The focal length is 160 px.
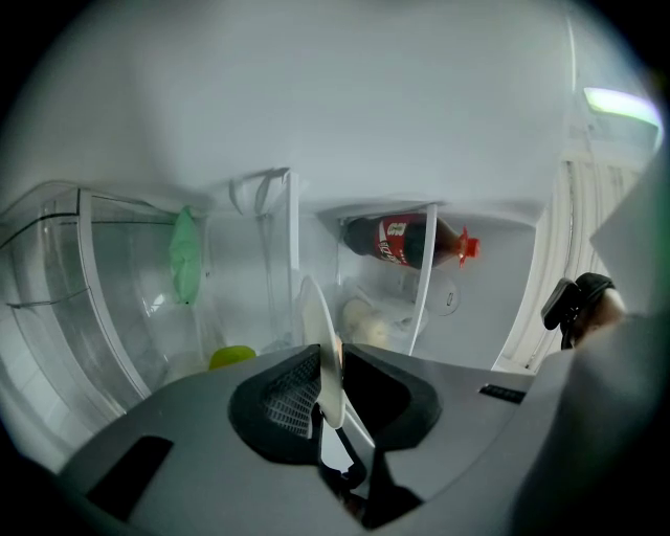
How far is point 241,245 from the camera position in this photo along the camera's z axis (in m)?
0.333

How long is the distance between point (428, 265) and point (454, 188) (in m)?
0.116

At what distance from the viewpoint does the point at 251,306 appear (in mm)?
369

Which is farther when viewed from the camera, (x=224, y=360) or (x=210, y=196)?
(x=224, y=360)

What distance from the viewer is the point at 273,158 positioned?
0.314 feet

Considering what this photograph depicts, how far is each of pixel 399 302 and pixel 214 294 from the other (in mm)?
501

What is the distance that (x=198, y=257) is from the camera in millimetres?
234

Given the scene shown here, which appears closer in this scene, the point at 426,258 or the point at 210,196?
the point at 210,196

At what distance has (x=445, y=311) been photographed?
36.5cm

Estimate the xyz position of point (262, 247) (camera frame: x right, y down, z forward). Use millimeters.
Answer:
(-169, -41, 357)

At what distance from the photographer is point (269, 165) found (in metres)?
0.107

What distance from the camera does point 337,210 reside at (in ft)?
1.096

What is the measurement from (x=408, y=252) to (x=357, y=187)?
0.149 m

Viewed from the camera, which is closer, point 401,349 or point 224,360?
point 224,360

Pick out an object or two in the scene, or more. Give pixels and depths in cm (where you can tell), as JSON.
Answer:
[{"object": "thin white plate", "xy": [313, 313]}, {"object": "cola bottle", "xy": [403, 240], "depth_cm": 25.6}]

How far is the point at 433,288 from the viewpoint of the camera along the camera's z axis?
1.281 ft

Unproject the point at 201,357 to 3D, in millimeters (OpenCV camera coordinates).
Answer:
(-300, 212, 266)

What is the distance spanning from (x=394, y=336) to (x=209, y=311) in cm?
47.2
